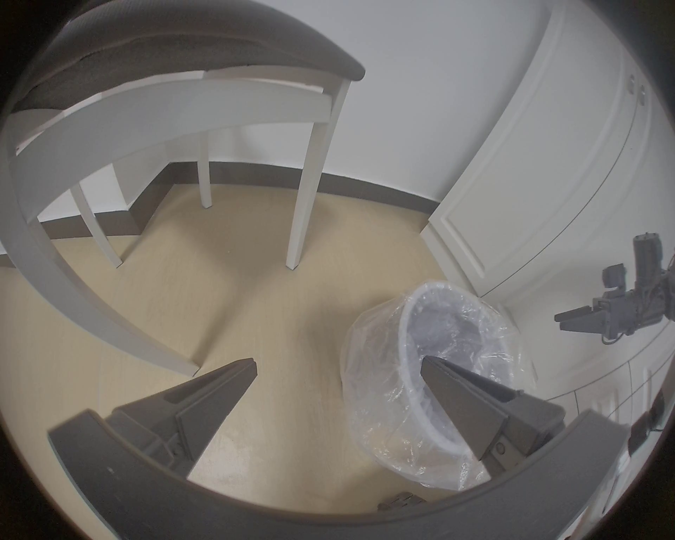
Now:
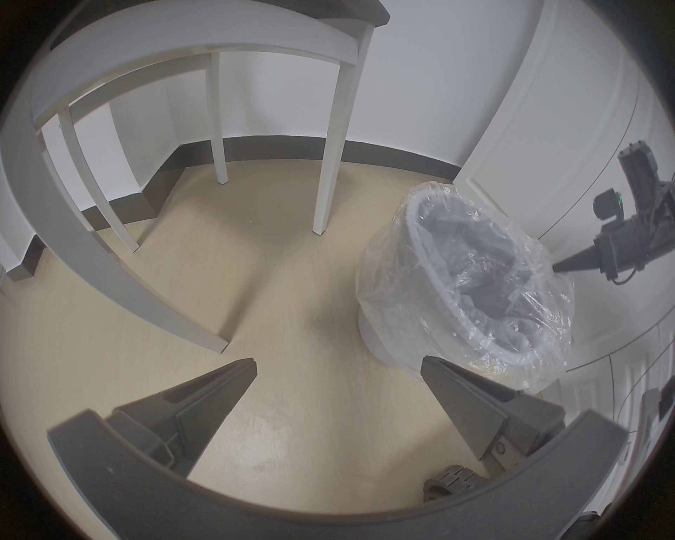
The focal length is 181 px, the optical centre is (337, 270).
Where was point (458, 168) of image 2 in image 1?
[436, 203]
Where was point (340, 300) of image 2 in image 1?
[304, 335]
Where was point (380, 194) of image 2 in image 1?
[356, 229]
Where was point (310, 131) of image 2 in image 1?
[292, 162]
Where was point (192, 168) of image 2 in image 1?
[179, 186]
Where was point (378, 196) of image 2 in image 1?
[353, 231]
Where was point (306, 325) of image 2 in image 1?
[271, 356]
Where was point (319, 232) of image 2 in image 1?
[291, 267]
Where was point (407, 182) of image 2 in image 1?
[385, 217]
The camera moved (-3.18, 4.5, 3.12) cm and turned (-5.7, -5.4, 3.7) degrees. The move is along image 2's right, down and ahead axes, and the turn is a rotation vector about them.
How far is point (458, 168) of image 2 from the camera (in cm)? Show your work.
Match in image 1: (436, 203)
Lens distortion: too large to triangulate
Depth: about 80.2 cm
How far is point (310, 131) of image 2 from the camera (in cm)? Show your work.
Match in image 1: (292, 162)
Lens distortion: too large to triangulate
Depth: about 55.8 cm
